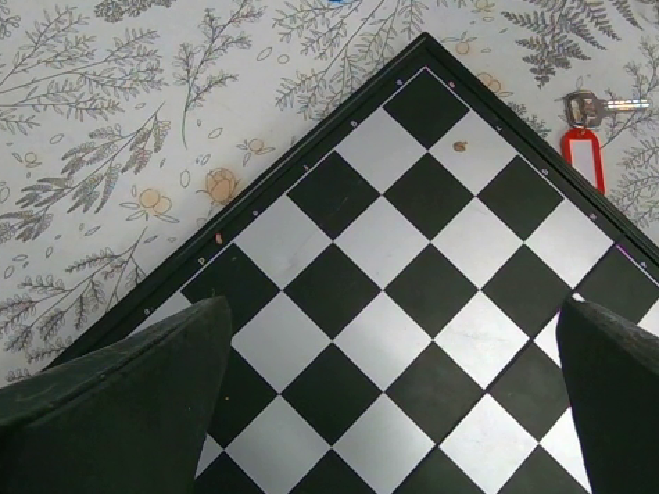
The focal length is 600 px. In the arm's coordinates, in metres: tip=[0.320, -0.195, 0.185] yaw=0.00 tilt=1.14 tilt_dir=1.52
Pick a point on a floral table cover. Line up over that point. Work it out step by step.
Floral table cover: at (82, 53)
Going straight down, the gripper lands at: (362, 357)
Error right in the picture: about -0.161 m
Error up in the picture: about 0.168 m
Picture right, in the arm's axes = (cos(yaw), sin(yaw)) = (cos(0.00), sin(0.00)) = (1.000, 0.000)
Picture up, in the arm's axes = (-sin(yaw), cos(yaw)) = (0.000, 1.000)
Move = error right * picture right + error up * picture up = -0.161 * (1.000, 0.000) + 0.168 * (0.000, 1.000) = (-0.161, 0.168) m
Goal = tip + move = (0.320, -0.195) + (-0.161, 0.168) = (0.159, -0.027) m
Distance to move = sqrt((-0.161)^2 + 0.168^2) = 0.233 m
Already lined up (within 0.02 m)? 0.233 >= 0.02, so no
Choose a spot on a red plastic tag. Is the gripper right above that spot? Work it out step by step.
Red plastic tag: at (580, 143)
Going straight down, the gripper lands at: (362, 357)
Error right in the picture: about 0.128 m
Error up in the picture: about 0.127 m
Picture right, in the arm's axes = (cos(yaw), sin(yaw)) = (cos(0.00), sin(0.00)) = (1.000, 0.000)
Picture up, in the arm's axes = (-sin(yaw), cos(yaw)) = (0.000, 1.000)
Move = error right * picture right + error up * picture up = 0.128 * (1.000, 0.000) + 0.127 * (0.000, 1.000) = (0.128, 0.127) m
Goal = tip + move = (0.320, -0.195) + (0.128, 0.127) = (0.448, -0.068) m
Distance to move = sqrt(0.128^2 + 0.127^2) = 0.180 m
Lined up (within 0.02 m)? 0.180 >= 0.02, so no
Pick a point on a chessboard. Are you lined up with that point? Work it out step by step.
Chessboard: at (397, 257)
Going straight down, the gripper lands at: (362, 357)
Error right in the picture: about 0.017 m
Error up in the picture: about 0.051 m
Picture right, in the arm's axes = (cos(yaw), sin(yaw)) = (cos(0.00), sin(0.00)) = (1.000, 0.000)
Picture up, in the arm's axes = (-sin(yaw), cos(yaw)) = (0.000, 1.000)
Move = error right * picture right + error up * picture up = 0.017 * (1.000, 0.000) + 0.051 * (0.000, 1.000) = (0.017, 0.051) m
Goal = tip + move = (0.320, -0.195) + (0.017, 0.051) = (0.337, -0.144) m
Distance to move = sqrt(0.017^2 + 0.051^2) = 0.054 m
Lined up (within 0.02 m)? 0.054 >= 0.02, so no
